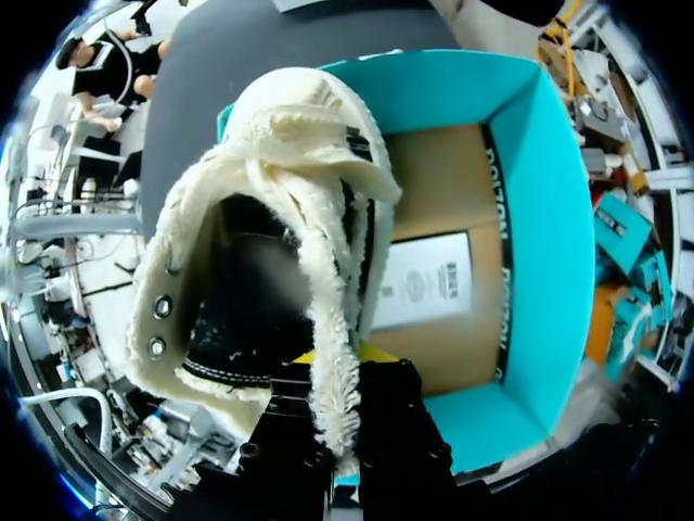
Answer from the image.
How far is the spot at pixel (416, 199) from where the picture was taken? Around 269 millimetres
how far away is the spot at pixel (236, 97) from the spot at pixel (452, 84) Around 335 millimetres
So how far is the spot at pixel (462, 217) from the spot at pixel (377, 109)? Around 165 millimetres
Under 98 millimetres from the camera, the spot at pixel (377, 109)? (yes/no) No
